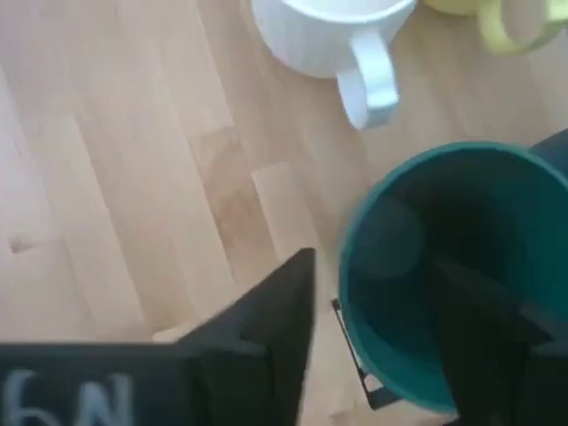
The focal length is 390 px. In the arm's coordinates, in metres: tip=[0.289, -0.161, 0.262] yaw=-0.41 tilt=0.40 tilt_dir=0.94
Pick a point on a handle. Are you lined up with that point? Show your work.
Handle: at (367, 84)
Going straight down, the gripper lands at: (312, 241)
Offset right in the picture ≈ 0.008 m
Offset up in the picture ≈ 0.073 m
Picture right, in the arm's axes = (cos(yaw), sin(yaw)) = (cos(-0.41), sin(-0.41)) = (0.917, -0.399)
Picture up, in the arm's axes = (-sin(yaw), cos(yaw)) = (0.399, 0.917)
Move = offset right * picture right + offset up * picture up = 0.008 * (0.917, -0.399) + 0.073 * (0.399, 0.917) = (0.036, 0.064) m
New position = tip + move = (0.289, -0.161) + (0.036, 0.064) = (0.325, -0.097) m
Distance to move = sqrt(0.036^2 + 0.064^2) = 0.073 m
Lined up (within 0.02 m)? 0.073 >= 0.02, so no
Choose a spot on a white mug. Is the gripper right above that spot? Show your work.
White mug: at (327, 36)
Going straight down, the gripper lands at: (312, 241)
Offset right in the picture ≈ -0.008 m, ignoring height (the point only appears right of the landing spot because of the viewpoint)
Offset up in the picture ≈ 0.094 m
Picture right, in the arm's axes = (cos(yaw), sin(yaw)) = (cos(-0.41), sin(-0.41)) = (0.917, -0.399)
Picture up, in the arm's axes = (-sin(yaw), cos(yaw)) = (0.399, 0.917)
Move = offset right * picture right + offset up * picture up = -0.008 * (0.917, -0.399) + 0.094 * (0.399, 0.917) = (0.030, 0.089) m
New position = tip + move = (0.289, -0.161) + (0.030, 0.089) = (0.319, -0.072) m
Distance to move = sqrt(0.030^2 + 0.089^2) = 0.094 m
Lined up (within 0.02 m)? 0.094 >= 0.02, so no
